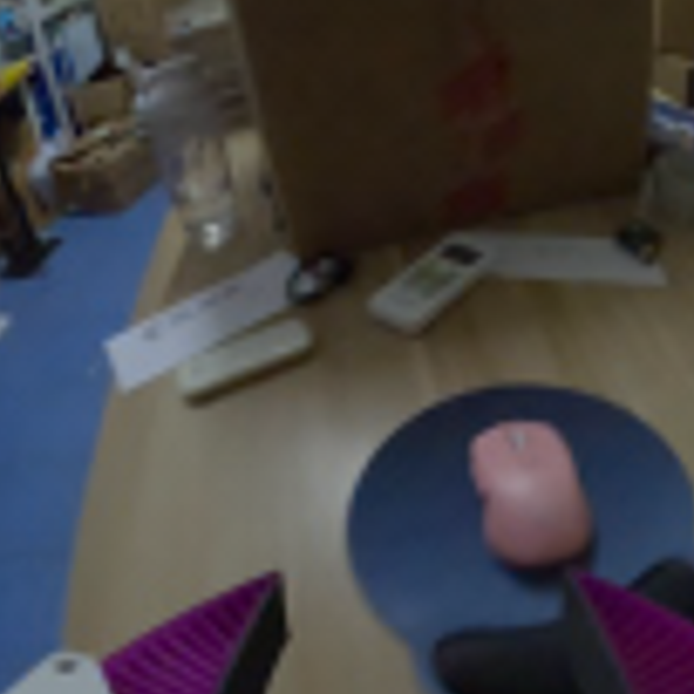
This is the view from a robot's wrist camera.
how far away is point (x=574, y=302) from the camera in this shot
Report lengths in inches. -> 19.8
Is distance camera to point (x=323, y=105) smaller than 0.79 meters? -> Yes.
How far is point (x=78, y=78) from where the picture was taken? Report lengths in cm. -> 294.2
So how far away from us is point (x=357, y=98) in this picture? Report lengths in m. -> 0.506
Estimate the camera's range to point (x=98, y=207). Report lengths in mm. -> 2647
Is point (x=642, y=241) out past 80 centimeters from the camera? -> No.
